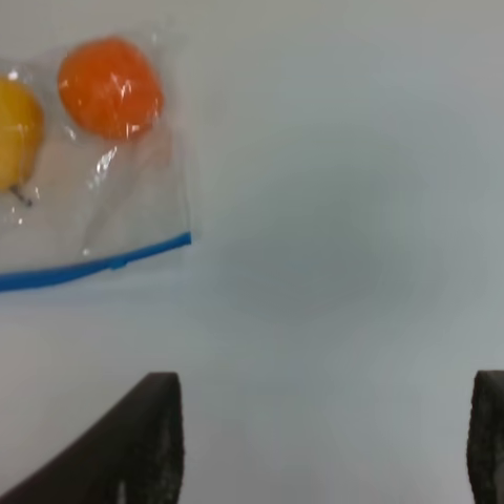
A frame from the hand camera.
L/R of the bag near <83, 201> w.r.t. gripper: left
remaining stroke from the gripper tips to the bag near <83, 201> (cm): 36
